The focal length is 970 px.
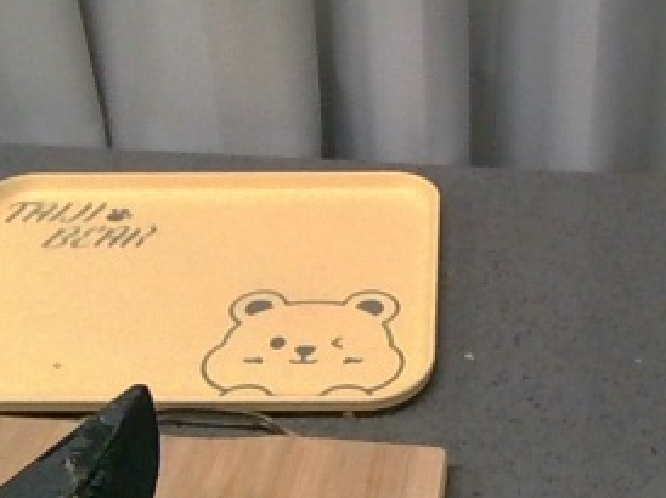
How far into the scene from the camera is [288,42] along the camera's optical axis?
69.0 centimetres

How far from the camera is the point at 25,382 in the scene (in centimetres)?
53.8

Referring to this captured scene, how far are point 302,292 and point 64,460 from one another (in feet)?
1.613

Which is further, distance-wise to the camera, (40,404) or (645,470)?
(40,404)

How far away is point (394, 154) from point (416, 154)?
0.019 meters

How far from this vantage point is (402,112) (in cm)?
70.6

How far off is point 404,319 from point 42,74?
0.350m

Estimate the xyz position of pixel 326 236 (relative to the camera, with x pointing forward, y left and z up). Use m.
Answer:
(0.631, 0.002, 0.008)

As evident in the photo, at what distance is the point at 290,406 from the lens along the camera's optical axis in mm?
491

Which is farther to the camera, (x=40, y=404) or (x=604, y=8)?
(x=604, y=8)

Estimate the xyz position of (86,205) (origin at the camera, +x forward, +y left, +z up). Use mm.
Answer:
(690, 167, 31)

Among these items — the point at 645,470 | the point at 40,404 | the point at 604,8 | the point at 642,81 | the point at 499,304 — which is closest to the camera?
the point at 645,470

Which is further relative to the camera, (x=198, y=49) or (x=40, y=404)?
(x=198, y=49)

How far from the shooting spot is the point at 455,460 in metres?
0.462

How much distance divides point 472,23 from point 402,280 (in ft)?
0.699

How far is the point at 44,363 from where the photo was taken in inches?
21.65

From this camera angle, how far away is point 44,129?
76.3 centimetres

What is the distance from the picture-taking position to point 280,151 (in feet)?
2.416

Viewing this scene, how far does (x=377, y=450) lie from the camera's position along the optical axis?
17.83 inches

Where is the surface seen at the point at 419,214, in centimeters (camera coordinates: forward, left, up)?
(64.4, -5.9, 2.3)

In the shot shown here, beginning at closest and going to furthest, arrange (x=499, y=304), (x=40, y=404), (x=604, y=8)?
(x=40, y=404) < (x=499, y=304) < (x=604, y=8)

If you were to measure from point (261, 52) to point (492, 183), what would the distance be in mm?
188

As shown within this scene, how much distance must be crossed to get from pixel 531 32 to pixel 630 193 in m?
0.135
